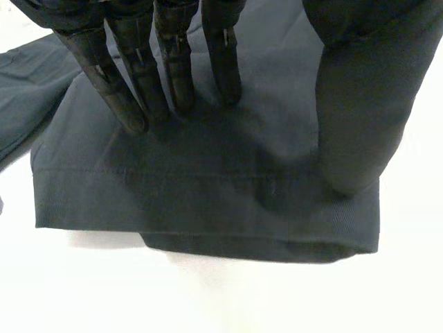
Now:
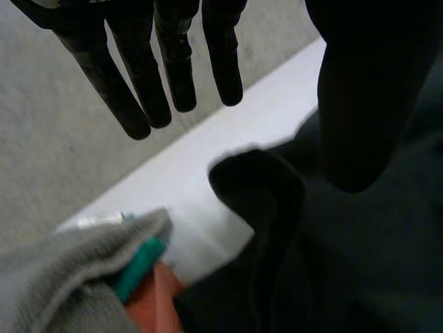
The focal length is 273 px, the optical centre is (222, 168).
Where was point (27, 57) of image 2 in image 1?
out of view
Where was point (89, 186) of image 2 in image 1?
out of view
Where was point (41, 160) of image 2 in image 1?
out of view
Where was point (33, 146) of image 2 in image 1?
out of view
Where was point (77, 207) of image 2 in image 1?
out of view
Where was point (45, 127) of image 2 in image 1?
out of view
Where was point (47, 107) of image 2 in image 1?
out of view
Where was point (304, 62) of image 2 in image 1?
out of view
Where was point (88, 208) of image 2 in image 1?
out of view
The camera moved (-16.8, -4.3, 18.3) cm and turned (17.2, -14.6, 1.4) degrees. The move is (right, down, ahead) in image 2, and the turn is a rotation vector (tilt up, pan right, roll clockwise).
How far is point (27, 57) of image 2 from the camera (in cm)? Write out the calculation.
In image 1: out of view, so can't triangulate
Depth ≈ 42.3 cm
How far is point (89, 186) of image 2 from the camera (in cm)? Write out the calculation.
In image 1: out of view, so can't triangulate
Depth ≈ 51.0 cm
